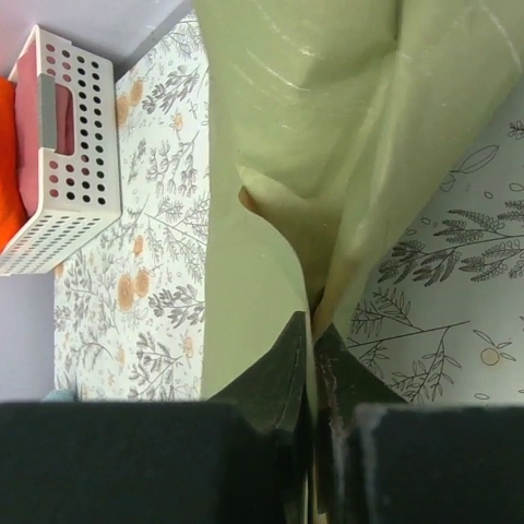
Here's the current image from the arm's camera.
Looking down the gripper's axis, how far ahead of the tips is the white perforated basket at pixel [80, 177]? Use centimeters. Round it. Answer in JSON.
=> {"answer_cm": 30}
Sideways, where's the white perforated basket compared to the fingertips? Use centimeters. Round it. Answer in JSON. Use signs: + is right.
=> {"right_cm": -24}
